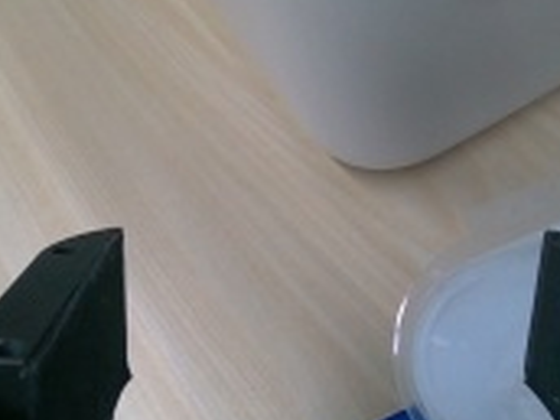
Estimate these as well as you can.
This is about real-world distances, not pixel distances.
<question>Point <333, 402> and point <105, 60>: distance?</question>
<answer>175 millimeters</answer>
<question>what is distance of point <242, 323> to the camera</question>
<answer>241 millimeters</answer>
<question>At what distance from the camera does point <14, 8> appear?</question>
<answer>328 millimeters</answer>
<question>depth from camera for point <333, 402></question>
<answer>223 millimeters</answer>
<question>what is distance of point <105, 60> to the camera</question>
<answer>304 millimeters</answer>
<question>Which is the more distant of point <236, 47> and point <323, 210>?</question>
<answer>point <236, 47></answer>
